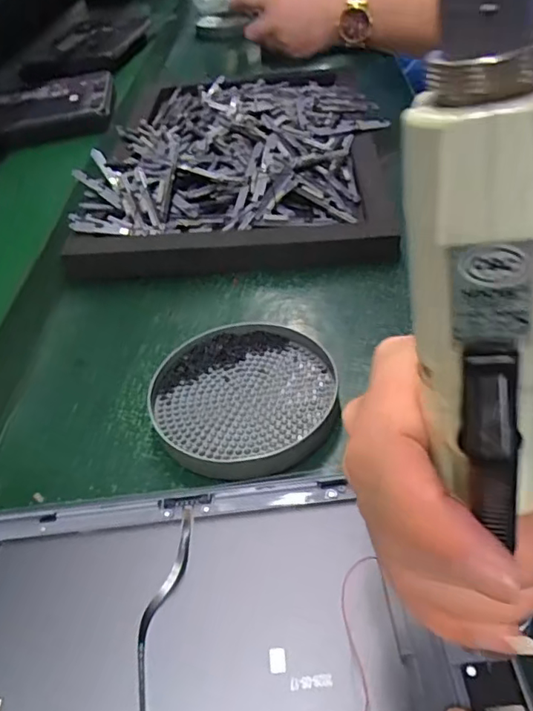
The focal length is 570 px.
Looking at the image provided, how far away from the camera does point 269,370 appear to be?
14.48 inches

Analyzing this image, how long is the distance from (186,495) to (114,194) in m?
0.33

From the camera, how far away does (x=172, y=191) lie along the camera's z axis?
1.656 ft

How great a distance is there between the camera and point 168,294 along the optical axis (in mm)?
452

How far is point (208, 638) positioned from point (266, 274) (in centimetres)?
28.7

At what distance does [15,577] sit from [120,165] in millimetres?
400

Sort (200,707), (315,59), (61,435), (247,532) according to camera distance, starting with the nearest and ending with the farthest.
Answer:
(200,707), (247,532), (61,435), (315,59)

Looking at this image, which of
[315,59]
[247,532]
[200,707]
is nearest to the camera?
[200,707]

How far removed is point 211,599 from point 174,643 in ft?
0.07

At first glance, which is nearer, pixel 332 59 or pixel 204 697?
pixel 204 697

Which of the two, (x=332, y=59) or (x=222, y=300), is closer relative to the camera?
(x=222, y=300)

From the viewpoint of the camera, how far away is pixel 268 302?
435mm

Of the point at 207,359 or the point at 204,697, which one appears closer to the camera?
the point at 204,697

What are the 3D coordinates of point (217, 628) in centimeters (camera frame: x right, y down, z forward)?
(-2.1, 11.5, 24.0)

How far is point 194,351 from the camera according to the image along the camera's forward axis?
1.247 feet

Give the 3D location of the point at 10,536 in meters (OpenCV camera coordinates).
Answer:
(-0.124, 0.088, 0.277)

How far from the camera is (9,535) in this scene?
0.909ft

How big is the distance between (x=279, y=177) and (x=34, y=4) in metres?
1.17

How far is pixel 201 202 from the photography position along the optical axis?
19.34 inches

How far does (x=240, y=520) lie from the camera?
10.75 inches

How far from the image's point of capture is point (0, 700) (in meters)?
0.23

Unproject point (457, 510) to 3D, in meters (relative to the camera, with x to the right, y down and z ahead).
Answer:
(0.042, 0.034, 0.126)

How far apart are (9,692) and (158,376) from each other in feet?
0.60
